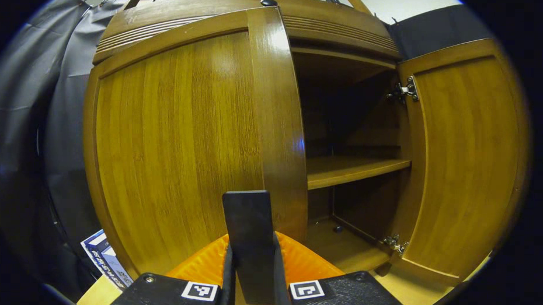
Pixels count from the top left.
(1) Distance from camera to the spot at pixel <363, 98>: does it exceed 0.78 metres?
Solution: No
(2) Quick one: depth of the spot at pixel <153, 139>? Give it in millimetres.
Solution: The spot at pixel <153, 139> sits about 139 millimetres away.
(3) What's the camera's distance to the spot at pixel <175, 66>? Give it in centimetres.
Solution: Around 13.3 centimetres.
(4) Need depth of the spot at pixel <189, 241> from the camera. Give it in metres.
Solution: Depth: 0.144 metres.
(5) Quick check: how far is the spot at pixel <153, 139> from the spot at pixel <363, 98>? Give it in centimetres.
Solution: I get 43.9 centimetres.
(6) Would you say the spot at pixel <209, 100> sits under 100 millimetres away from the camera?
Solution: No
